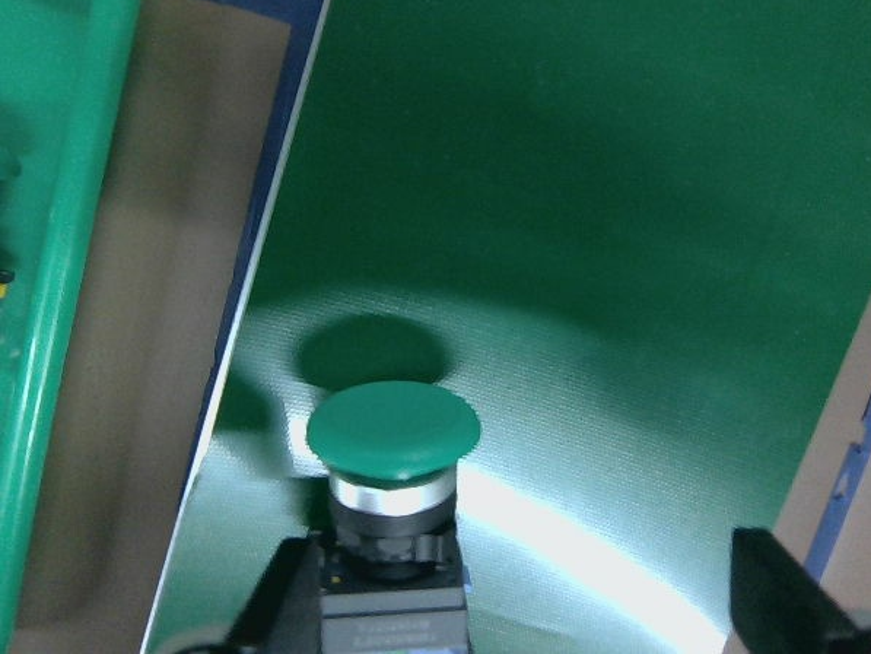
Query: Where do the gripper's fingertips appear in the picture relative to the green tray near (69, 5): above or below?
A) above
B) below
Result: B) below
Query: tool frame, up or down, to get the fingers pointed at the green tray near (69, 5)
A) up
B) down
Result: A) up
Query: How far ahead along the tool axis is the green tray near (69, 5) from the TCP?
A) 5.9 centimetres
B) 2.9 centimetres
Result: A) 5.9 centimetres
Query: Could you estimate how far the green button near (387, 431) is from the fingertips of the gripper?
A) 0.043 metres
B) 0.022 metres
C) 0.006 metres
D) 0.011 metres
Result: A) 0.043 metres
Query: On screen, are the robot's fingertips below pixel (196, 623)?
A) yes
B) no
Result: B) no
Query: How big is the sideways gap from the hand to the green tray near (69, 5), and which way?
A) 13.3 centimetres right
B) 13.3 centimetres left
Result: B) 13.3 centimetres left
